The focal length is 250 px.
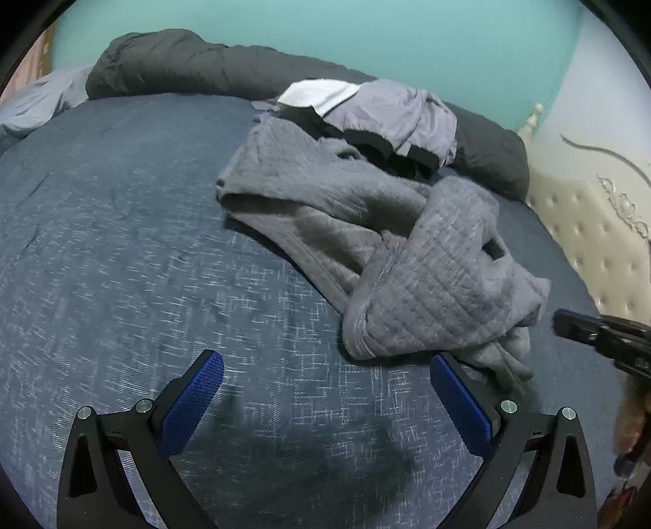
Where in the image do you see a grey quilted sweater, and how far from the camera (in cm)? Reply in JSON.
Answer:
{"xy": [427, 293], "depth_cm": 16.2}

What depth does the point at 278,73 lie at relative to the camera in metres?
0.54

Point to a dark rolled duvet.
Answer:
(183, 65)

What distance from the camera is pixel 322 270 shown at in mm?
229

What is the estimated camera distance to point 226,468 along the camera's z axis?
0.379ft

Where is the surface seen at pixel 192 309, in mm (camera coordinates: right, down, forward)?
(-104, 25, 175)

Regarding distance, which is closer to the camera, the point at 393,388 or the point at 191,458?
the point at 191,458

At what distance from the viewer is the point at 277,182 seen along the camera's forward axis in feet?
0.73

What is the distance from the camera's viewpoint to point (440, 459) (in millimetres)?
153

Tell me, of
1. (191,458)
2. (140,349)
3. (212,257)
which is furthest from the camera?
(212,257)

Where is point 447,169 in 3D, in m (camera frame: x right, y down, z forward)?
(0.441, -0.395, 0.777)

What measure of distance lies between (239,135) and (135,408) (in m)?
0.49

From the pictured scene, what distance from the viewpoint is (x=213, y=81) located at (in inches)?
20.02

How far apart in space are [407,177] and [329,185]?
13.31 inches

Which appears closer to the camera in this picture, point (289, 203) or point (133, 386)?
point (133, 386)

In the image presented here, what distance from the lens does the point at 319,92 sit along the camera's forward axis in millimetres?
430

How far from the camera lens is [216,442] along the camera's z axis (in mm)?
125

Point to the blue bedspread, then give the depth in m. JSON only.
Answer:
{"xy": [142, 244], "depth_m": 0.191}

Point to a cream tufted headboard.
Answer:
[589,228]

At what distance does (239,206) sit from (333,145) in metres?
0.16

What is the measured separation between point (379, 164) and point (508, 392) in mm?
420
